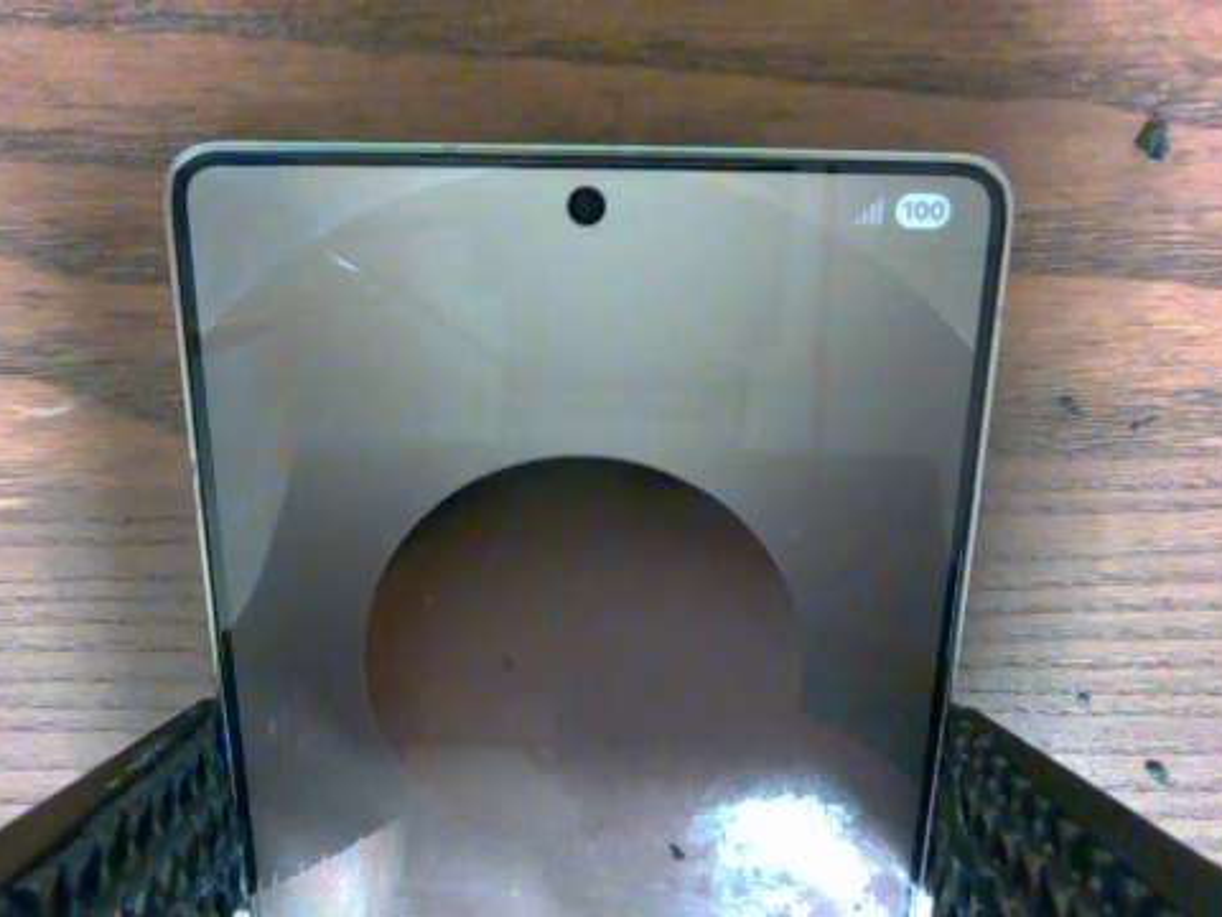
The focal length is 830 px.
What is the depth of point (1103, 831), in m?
0.065
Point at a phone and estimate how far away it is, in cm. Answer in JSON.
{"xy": [589, 378], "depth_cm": 8.0}
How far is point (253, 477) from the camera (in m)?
0.081
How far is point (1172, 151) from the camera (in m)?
0.084
